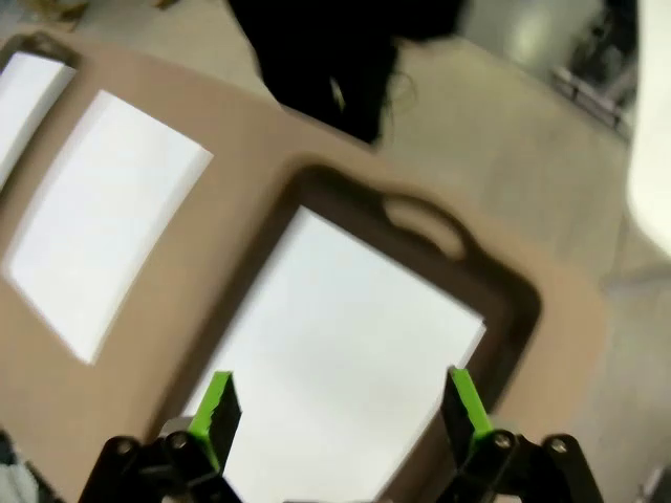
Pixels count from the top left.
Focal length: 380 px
> Is the camera closer to the spot at (307, 286) than to the spot at (210, 415)?
No.
> Is the camera closer to the spot at (410, 111) than to the spot at (176, 299)?
No.
> Is the camera closer to the spot at (625, 315) than to the spot at (267, 275)?
No.
> Camera-to-spot at (146, 144) range? (Unit: metres) No need to be exact.
The camera is 0.41 m from the spot at (146, 144).
> Let me check the distance from the spot at (625, 315) to the spot at (146, 144). (Unit: metres) No need to be exact.
1.68 m
> What is the Euclidean distance between the spot at (210, 415) and the spot at (410, 111)? (Unit: metres) No need to be exact.
I get 1.47 m.
> Between the spot at (307, 286) and the spot at (267, 275), how far is it? (Unit: metres) No need to be exact.
Approximately 0.04 m.
